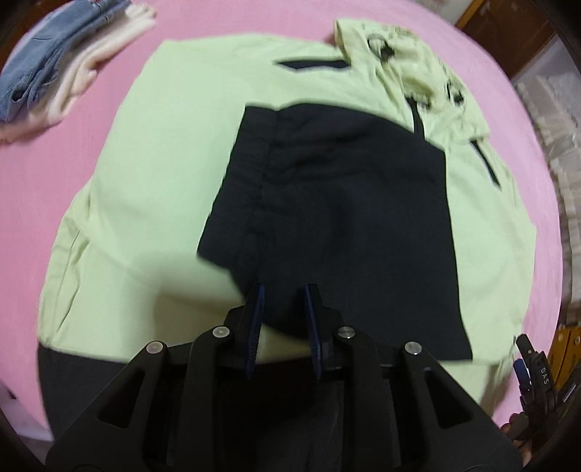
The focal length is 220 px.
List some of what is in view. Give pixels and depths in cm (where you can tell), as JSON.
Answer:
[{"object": "light green jacket", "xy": [163, 174], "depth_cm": 12.6}, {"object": "pink bed", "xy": [225, 18]}]

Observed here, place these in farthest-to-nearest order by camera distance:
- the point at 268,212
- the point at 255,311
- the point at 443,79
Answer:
the point at 443,79, the point at 268,212, the point at 255,311

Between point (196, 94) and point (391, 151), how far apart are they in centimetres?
15.9

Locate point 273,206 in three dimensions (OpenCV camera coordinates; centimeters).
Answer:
(-0.9, -1.7, 13.2)

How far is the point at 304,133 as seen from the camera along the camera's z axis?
142mm

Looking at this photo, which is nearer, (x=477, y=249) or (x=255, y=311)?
(x=255, y=311)

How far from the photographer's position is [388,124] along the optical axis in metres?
0.15

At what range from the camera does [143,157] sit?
12.6cm

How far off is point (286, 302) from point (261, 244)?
1.41 inches

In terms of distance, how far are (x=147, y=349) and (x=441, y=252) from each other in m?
0.19

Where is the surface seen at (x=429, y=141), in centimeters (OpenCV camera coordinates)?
(13.1, -8.6, 16.4)

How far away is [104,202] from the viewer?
0.12 m

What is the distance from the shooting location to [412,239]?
0.14 metres

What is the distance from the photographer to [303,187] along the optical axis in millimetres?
136

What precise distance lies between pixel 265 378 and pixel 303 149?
14.3 centimetres

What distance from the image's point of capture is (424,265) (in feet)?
0.45

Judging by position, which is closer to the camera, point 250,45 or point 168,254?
point 168,254

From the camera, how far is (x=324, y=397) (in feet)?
0.35
